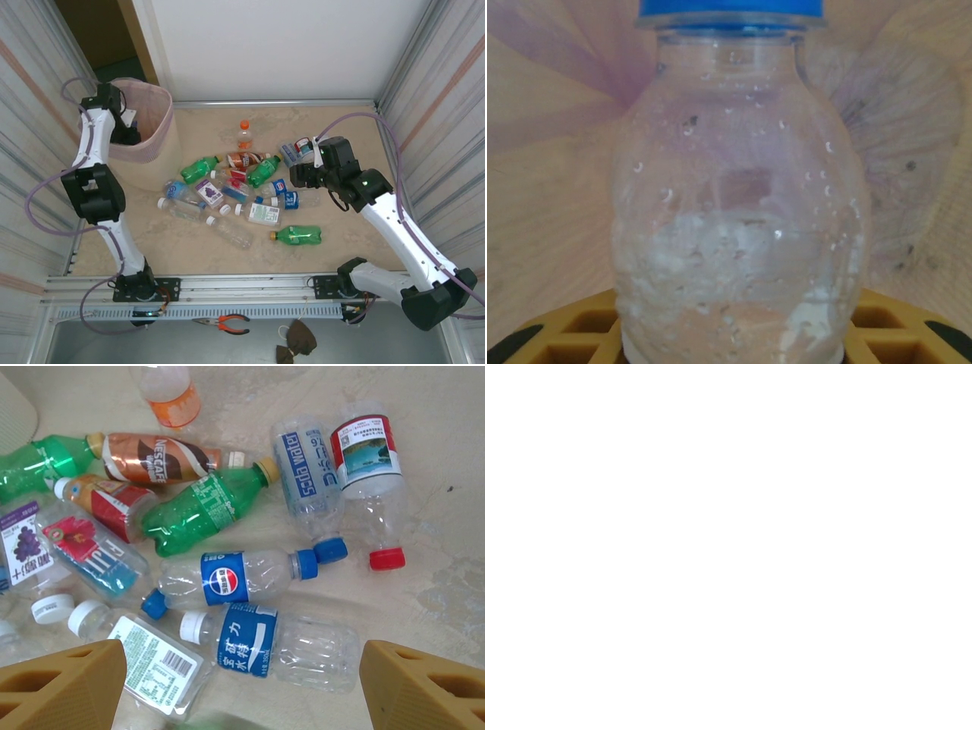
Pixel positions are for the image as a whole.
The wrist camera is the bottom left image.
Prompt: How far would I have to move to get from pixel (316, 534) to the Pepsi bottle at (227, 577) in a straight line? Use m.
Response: Best guess: 0.102 m.

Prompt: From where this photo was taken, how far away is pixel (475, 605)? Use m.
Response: 0.296 m from the camera.

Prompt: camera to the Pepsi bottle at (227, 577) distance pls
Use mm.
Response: Approximately 284 mm.

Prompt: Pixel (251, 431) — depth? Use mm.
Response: Its depth is about 396 mm.

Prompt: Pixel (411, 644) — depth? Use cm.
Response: It's 29.3 cm away.

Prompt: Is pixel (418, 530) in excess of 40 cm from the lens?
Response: Nope.

